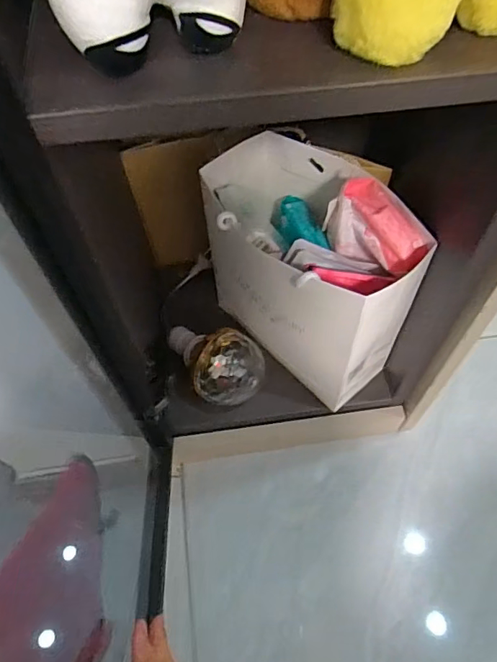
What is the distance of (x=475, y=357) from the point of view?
0.73 metres

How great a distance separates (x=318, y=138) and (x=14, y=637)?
0.58 metres

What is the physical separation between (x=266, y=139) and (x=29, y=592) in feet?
1.51

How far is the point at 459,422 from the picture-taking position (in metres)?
0.69

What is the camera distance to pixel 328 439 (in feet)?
2.21

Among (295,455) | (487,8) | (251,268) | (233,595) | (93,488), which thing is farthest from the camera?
(295,455)

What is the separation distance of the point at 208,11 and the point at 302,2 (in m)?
0.05

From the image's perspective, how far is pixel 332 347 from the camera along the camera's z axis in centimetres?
51.8

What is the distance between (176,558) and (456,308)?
1.450 feet

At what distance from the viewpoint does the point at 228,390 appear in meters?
0.59

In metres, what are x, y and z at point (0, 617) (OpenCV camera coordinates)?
(-0.140, 0.162, 0.284)

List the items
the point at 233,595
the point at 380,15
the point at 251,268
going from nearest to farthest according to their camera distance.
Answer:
the point at 380,15, the point at 251,268, the point at 233,595

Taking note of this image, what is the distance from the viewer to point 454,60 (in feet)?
0.89

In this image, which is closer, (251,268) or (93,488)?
(93,488)

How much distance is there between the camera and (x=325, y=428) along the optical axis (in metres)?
0.68

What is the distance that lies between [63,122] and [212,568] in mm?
537

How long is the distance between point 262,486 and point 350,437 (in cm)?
13.5

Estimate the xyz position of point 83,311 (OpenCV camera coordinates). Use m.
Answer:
(-0.117, -0.014, 0.355)

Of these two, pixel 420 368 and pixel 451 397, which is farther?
pixel 451 397

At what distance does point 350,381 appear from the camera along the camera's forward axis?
566 mm

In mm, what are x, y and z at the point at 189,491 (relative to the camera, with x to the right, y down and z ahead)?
(-77, 212, 659)

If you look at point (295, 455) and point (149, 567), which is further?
point (295, 455)

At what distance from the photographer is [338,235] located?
0.51m
